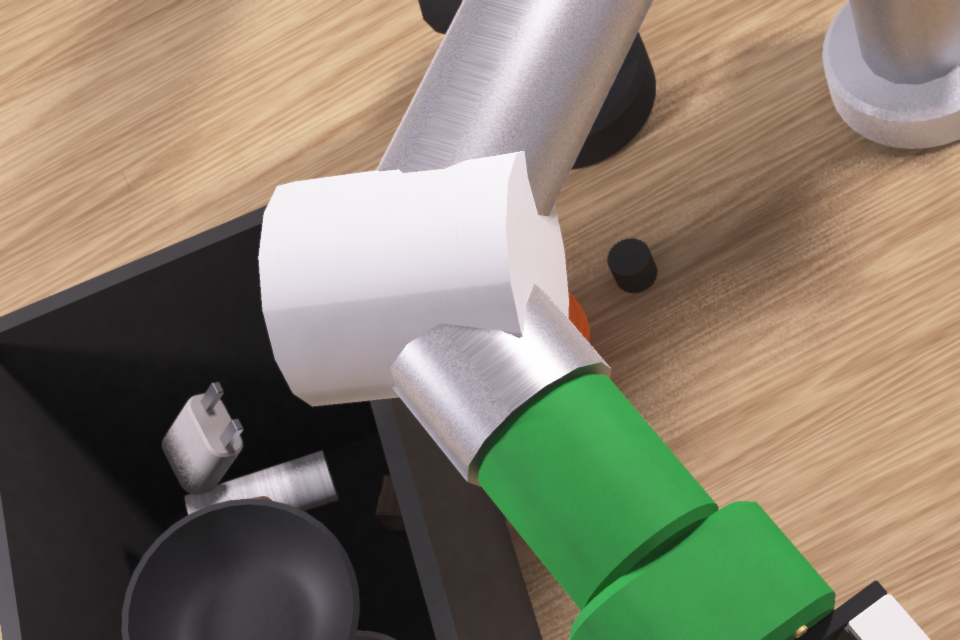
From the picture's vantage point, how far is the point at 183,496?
113.9 centimetres

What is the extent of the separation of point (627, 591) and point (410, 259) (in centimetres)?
13.2

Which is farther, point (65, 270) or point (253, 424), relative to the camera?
point (65, 270)

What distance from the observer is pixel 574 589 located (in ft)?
2.114

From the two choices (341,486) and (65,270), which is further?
(65,270)

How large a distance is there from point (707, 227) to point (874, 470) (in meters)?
0.185

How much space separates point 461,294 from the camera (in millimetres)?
655

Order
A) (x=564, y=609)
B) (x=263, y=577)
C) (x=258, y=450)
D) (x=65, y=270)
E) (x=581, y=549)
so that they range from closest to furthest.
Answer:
(x=581, y=549), (x=263, y=577), (x=564, y=609), (x=258, y=450), (x=65, y=270)

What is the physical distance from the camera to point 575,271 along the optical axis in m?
1.156

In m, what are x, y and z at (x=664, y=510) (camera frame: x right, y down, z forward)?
(0.059, 0.061, 0.633)

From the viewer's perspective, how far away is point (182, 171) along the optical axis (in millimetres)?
1285

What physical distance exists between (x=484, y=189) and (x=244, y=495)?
38.0 centimetres

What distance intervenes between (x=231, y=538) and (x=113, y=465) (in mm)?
184

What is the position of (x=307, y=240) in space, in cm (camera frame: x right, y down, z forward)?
(-5.9, -2.7, 67.3)

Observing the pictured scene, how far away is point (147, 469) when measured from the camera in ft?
3.631

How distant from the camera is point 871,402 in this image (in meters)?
1.059

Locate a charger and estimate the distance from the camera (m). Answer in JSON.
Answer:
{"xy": [203, 442], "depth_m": 0.971}

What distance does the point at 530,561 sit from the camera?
1.073 meters
